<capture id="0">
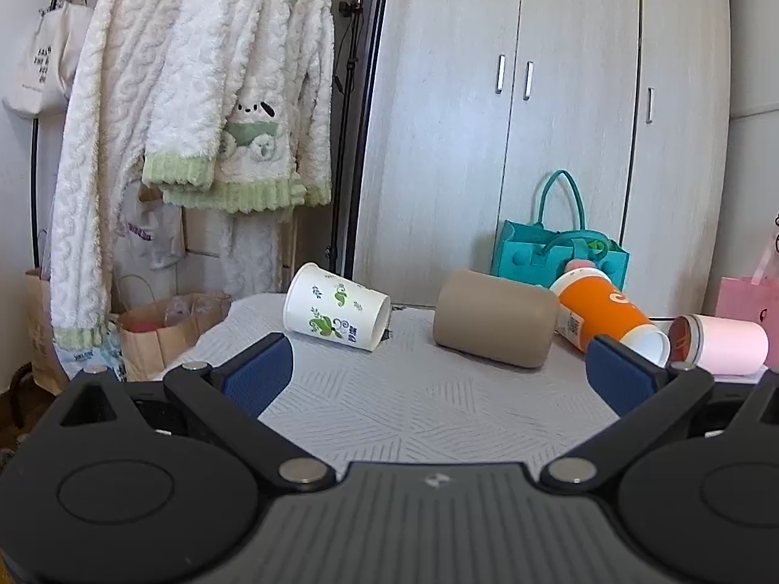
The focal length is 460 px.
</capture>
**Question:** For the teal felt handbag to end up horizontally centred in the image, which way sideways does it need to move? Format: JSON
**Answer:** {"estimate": "left"}

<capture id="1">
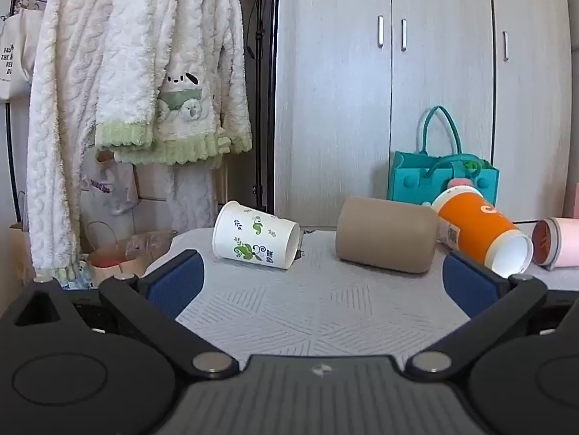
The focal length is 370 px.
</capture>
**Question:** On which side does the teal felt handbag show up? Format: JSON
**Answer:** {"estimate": "right"}

